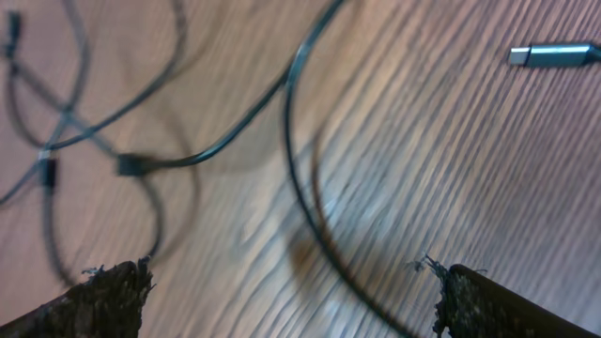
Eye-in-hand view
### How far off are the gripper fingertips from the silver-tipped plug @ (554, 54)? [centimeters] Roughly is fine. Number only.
15

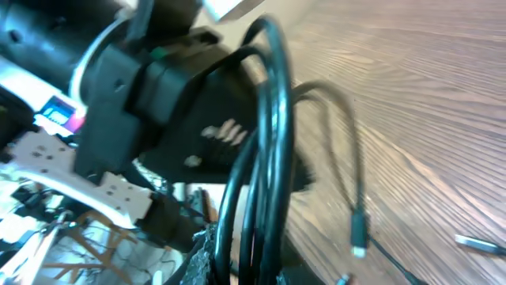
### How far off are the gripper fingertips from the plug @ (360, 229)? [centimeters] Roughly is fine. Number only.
30

